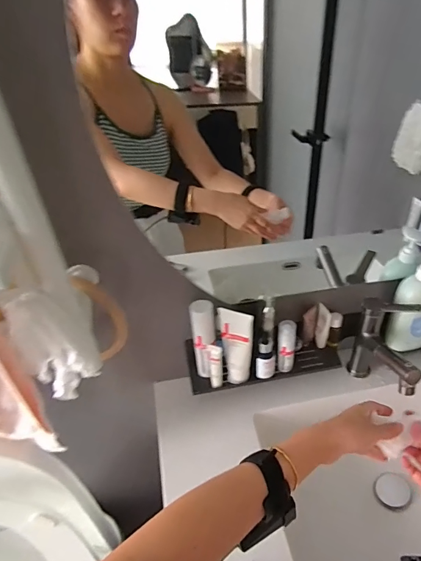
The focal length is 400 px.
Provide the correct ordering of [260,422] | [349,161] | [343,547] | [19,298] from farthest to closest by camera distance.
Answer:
[349,161] → [260,422] → [343,547] → [19,298]

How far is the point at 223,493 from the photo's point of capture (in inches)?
13.15

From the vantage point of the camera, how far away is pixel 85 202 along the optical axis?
1.963 ft

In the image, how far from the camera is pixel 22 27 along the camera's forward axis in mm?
445

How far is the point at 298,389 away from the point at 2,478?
586 mm

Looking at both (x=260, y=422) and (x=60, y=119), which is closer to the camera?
(x=60, y=119)

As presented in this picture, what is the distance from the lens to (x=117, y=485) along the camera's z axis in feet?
3.215

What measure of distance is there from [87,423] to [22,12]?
2.668 ft

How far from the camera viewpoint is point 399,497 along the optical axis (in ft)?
2.275

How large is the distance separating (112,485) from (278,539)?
578 millimetres

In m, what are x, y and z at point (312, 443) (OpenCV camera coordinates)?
(0.112, 0.177, 0.394)

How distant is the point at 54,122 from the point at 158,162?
72.3 centimetres

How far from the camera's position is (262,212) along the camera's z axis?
97.9 cm

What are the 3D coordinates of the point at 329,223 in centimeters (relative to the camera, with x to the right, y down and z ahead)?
(57.5, -24.8, 185.3)

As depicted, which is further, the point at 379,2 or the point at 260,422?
the point at 379,2

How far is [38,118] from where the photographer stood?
503 millimetres

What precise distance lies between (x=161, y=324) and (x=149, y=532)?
1.538 ft

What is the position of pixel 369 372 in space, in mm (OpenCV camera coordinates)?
(349, 204, 803)

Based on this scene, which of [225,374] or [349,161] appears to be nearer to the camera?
[225,374]

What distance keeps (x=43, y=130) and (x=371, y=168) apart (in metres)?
1.429

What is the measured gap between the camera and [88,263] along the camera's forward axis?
66.6 cm

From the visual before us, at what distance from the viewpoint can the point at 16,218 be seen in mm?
450

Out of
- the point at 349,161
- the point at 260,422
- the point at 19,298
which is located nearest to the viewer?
the point at 19,298
